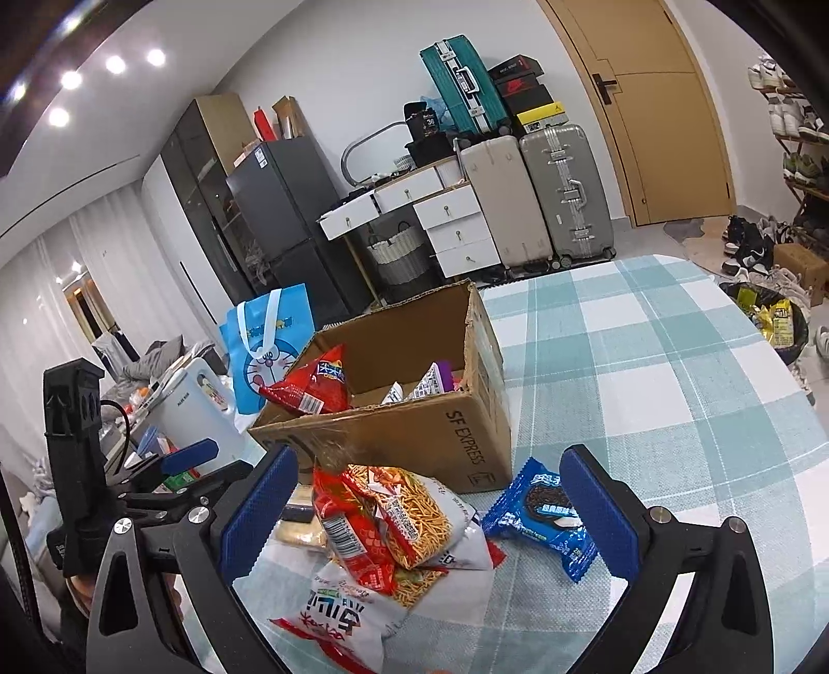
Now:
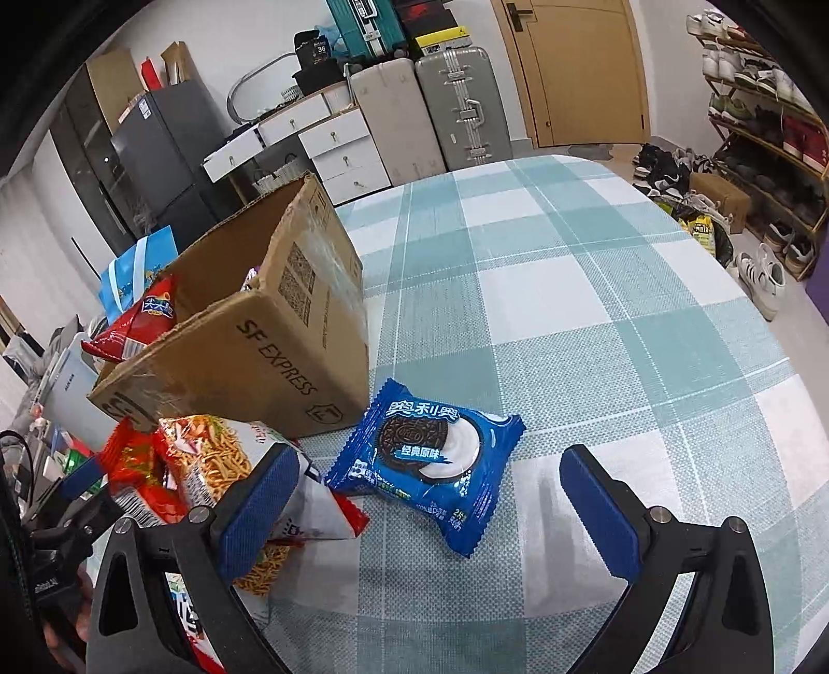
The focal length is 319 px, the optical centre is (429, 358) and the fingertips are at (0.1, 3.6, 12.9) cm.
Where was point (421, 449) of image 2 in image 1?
[556, 508]
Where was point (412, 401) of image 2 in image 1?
[550, 474]
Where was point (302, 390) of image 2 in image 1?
[473, 460]
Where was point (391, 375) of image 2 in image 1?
[530, 454]
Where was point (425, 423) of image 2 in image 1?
[560, 490]
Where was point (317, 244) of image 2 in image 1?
[486, 350]
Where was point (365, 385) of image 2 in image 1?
[510, 460]
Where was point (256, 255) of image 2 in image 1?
[428, 347]
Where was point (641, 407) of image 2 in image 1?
[706, 487]
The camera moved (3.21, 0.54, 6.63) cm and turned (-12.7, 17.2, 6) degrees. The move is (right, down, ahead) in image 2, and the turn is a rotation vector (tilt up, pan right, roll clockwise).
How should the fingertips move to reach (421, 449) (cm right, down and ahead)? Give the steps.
Match in image 1: (556, 508)
Lens distortion: too large to triangulate
Depth by eye ≈ 12.7 cm
Right of the camera = (x - centre x) * depth / focal length = (421 - 429) * 12.7 / 319 = -0.3 cm
Down from the camera = (y - centre y) * depth / focal length = (449 - 358) * 12.7 / 319 = 3.6 cm
From the fingertips = (right, down, depth) - fingertips = (-0.3, 3.6, 12.7) - (0.1, 3.6, 12.9) = (-0.4, 0.0, -0.2) cm
Is that point where the fingertips would close? yes
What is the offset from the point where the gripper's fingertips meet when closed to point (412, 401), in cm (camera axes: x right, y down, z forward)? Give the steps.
Match in image 1: (550, 474)
Lens distortion: too large to triangulate
Depth by eye ≈ 15.0 cm
Right of the camera = (x - centre x) * depth / focal length = (412 - 429) * 15.0 / 319 = -0.8 cm
Down from the camera = (y - centre y) * depth / focal length = (401 - 358) * 15.0 / 319 = 2.0 cm
From the fingertips = (right, down, depth) - fingertips = (-0.8, 2.0, 15.0) - (0.1, 3.6, 12.9) = (-0.9, -1.6, 2.1) cm
Is that point where the fingertips would close? no
